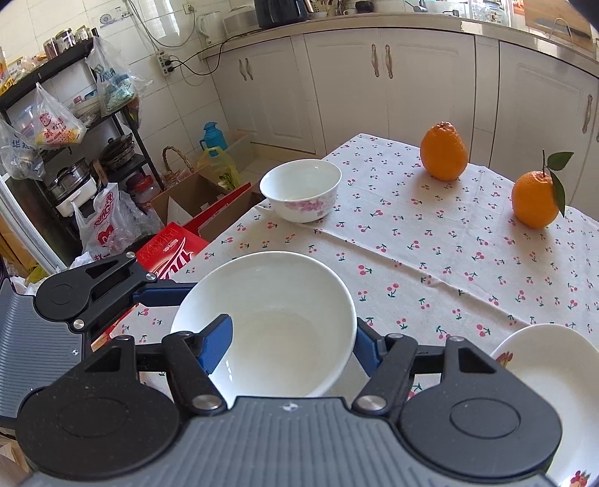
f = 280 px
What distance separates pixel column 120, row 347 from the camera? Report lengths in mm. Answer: ~78 mm
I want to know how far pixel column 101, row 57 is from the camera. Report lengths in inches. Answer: ~29.9 in
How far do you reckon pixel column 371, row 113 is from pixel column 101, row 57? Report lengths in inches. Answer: ~48.7 in
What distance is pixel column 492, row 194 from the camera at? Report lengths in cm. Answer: ~35.1 cm
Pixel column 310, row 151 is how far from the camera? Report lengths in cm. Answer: ~149.6 cm
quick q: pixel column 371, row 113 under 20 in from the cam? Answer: No
